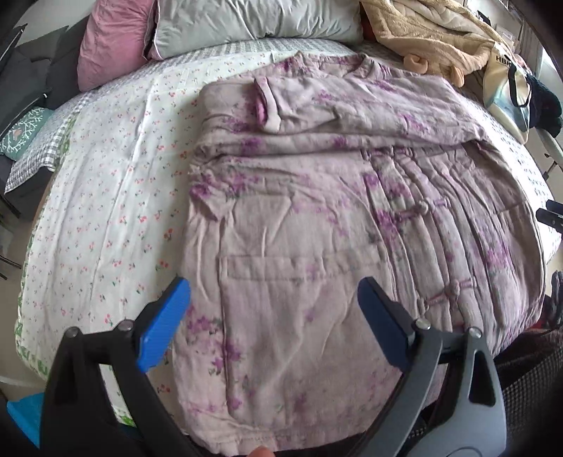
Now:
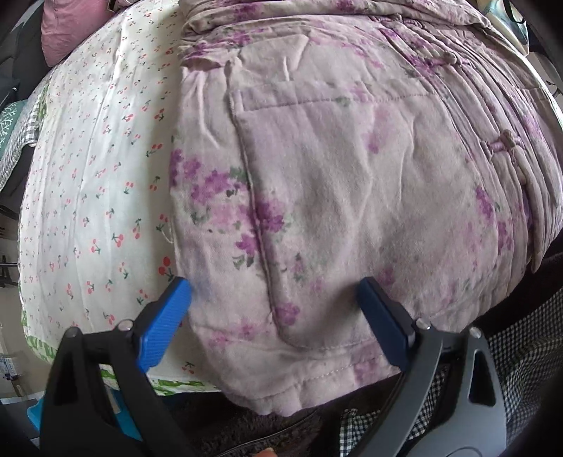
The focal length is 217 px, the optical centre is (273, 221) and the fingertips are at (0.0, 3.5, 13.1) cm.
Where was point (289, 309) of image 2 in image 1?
[236, 401]
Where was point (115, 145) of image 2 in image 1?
[130, 241]
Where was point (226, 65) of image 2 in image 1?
[222, 222]
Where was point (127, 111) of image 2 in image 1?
[142, 211]
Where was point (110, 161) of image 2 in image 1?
[125, 256]
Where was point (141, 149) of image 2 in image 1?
[152, 260]
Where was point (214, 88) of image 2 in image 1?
[210, 246]
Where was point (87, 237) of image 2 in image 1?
[102, 310]
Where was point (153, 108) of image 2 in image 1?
[163, 223]
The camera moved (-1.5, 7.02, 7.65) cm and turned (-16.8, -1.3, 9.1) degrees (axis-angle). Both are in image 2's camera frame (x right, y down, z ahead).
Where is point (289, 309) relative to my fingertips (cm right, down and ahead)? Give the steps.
Match in image 1: (236, 401)
Lens distortion: too large to triangulate
Depth by eye ≈ 10.5 cm
Right of the camera ≈ 0.8 cm
Down from the camera ≈ 4.5 cm
From the fingertips = (right, down, depth) − fingertips = (0.8, 4.5, 10.5) − (0.0, 3.5, 13.1) = (0.8, 1.0, -2.6) cm
Between the fingers? maybe
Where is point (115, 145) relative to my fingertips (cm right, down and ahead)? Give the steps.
Match in image 1: (130, 241)
Lens distortion: too large to triangulate
Depth by eye ≈ 18.4 cm
Right of the camera ≈ -17.6 cm
Down from the camera ≈ -8.6 cm
From the fingertips = (right, down, depth) − fingertips = (-17.6, -8.6, 18.4) − (0.0, 3.5, 13.1) = (-17.6, -12.1, 5.3) cm
Between the fingers? no
